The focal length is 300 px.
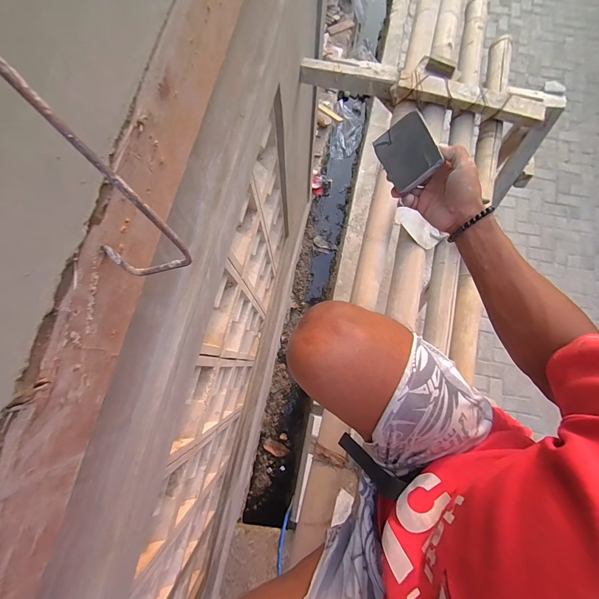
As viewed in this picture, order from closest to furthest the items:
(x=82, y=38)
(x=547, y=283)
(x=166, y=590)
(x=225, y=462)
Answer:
1. (x=82, y=38)
2. (x=547, y=283)
3. (x=166, y=590)
4. (x=225, y=462)

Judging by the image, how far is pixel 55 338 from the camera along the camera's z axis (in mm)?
204

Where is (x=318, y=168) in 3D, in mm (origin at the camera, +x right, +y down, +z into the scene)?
(138, -934, 2138)

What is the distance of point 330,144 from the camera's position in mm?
2637

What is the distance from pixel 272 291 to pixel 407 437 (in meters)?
1.008

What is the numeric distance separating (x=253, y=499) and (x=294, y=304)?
53.75 inches

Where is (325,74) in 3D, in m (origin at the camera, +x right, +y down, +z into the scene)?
(0.078, -0.678, 0.904)

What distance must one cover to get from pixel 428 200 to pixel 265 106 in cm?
37.3

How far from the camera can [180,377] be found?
46.6 centimetres

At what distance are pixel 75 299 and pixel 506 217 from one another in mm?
2624

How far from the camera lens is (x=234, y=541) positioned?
1.631 meters

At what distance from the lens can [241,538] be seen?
1649 millimetres

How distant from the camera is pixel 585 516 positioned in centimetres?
16.1

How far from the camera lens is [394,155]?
0.429 meters

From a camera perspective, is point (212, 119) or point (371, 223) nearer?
point (212, 119)

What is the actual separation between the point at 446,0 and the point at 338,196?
1660mm

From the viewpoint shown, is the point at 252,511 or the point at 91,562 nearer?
the point at 91,562

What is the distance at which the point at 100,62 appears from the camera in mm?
229

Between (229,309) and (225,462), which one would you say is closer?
(229,309)

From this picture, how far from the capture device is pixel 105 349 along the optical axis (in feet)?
0.848

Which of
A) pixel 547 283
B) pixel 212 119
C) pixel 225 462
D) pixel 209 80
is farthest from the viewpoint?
pixel 225 462

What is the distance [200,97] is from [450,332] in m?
0.618

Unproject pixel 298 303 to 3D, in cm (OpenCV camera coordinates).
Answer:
(-1.0, 3.4, 236.2)
